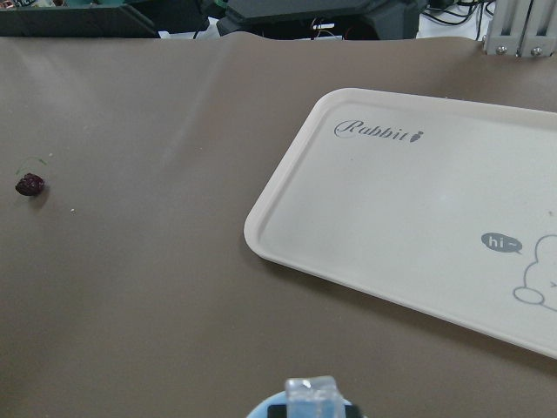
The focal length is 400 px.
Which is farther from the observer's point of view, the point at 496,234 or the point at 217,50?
the point at 217,50

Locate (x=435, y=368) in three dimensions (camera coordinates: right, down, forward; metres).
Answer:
(0.105, 0.108, 0.270)

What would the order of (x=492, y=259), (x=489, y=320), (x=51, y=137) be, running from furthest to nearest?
(x=51, y=137) > (x=492, y=259) > (x=489, y=320)

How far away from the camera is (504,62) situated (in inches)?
16.71

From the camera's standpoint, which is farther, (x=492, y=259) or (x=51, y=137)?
(x=51, y=137)

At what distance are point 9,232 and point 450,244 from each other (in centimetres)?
45.2

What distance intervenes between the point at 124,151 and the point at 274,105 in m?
0.189

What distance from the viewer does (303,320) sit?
0.311 metres

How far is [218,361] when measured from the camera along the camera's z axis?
0.307 metres

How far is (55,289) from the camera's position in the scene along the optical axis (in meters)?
0.383

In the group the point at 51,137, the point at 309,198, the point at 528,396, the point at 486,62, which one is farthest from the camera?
the point at 51,137

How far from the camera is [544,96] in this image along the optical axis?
38.7 cm

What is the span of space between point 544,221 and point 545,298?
2.58 inches

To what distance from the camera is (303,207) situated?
0.374 meters

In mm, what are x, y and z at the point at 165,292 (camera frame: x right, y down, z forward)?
(-100, 74, 354)

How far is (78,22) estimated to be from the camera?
0.677 metres

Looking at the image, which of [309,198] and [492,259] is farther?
[309,198]

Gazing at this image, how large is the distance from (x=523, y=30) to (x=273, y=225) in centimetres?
32.0

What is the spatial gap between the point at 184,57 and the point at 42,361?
428mm

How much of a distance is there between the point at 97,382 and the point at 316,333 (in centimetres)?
17.8

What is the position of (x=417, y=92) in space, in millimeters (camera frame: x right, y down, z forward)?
(147, -123, 429)

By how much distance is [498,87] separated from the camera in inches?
16.05

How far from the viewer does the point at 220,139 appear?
0.456m
